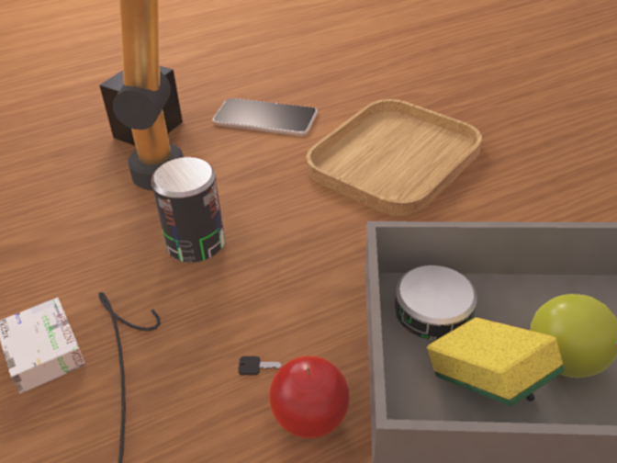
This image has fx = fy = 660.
1. Along the viewing direction, how far away is the can at [434, 301]? (in millimeters)
696 mm
2. Along the viewing direction, how far away is the box at [39, 345]? (in millimeters)
674 mm
3. Please give distance of the surface at [528, 354] from the tray at [394, 156]. (in millimeters)
434 mm
4. How much more distant than the surface at [352, 243] is the tray at [394, 156]? (in millimeters)
131 mm
5. Checking: how far is the surface at [465, 342] from my camera right now? (in millimeters)
640 mm
6. What's the z-distance of the surface at [216, 118] from the camera? (in millimeters)
1032 mm
